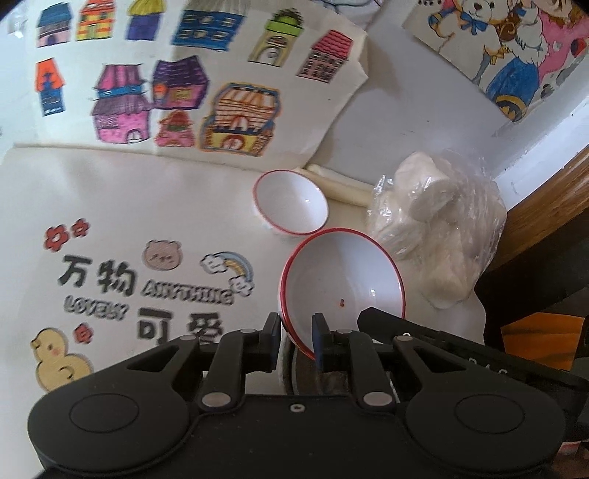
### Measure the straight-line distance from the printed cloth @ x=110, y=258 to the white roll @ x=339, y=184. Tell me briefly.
About 29 cm apart.

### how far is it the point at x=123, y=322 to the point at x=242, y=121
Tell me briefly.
Straight line: 24 cm.

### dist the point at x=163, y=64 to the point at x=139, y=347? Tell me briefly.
approx 27 cm

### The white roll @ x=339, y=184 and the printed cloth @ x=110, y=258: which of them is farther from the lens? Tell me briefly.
I'd go with the white roll.

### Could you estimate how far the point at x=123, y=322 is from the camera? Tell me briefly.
Roughly 21 cm from the viewpoint.

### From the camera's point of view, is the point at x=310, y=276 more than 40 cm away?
no

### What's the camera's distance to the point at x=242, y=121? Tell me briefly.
Depth: 28 cm.

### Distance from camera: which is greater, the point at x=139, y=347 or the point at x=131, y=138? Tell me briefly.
It would be the point at x=131, y=138.

